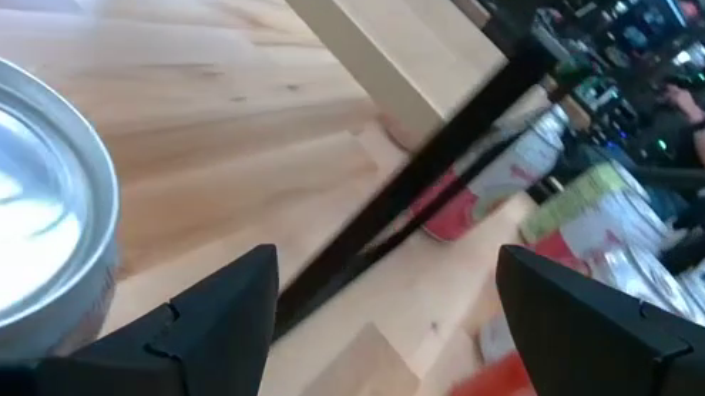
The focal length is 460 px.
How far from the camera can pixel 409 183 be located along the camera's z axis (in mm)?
132

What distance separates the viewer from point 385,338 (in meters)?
0.280

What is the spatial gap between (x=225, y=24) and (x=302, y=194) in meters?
0.204

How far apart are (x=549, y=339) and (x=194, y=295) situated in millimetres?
64

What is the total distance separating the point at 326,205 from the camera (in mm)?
334

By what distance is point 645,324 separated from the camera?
0.068 meters

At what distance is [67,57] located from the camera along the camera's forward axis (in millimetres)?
260

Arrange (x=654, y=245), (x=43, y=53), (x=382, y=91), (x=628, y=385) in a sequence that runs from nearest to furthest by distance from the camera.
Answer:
(x=628, y=385) → (x=382, y=91) → (x=43, y=53) → (x=654, y=245)

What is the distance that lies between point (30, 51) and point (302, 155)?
184mm

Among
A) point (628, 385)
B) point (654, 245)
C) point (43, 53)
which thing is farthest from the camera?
point (654, 245)

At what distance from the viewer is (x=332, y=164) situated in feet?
1.245

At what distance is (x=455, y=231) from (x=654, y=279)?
5.85 inches

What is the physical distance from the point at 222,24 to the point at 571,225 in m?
0.364

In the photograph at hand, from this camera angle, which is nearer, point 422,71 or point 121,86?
point 422,71

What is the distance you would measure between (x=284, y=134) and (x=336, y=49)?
0.218m

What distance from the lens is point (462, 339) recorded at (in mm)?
332

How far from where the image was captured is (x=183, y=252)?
0.741ft

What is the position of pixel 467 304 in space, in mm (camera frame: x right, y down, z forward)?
(92, 84, 371)

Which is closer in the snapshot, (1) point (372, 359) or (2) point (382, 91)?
(2) point (382, 91)

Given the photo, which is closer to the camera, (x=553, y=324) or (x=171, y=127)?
(x=553, y=324)

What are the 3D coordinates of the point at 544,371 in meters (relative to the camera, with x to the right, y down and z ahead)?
(0.036, 0.032, 0.088)

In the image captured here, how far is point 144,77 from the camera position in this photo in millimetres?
295

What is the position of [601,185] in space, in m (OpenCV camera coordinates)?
(0.225, -0.011, 0.419)
